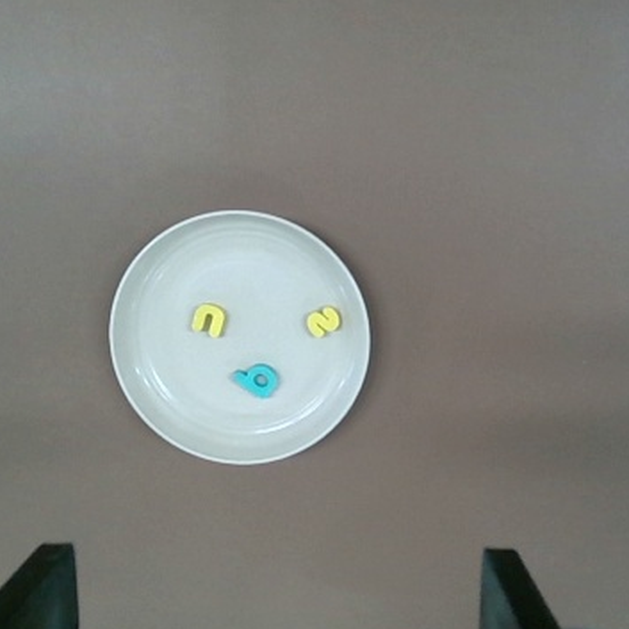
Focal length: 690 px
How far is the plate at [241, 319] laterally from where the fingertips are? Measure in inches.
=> 2.2 inches left
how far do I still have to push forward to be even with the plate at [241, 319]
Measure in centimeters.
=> 38.4 centimeters
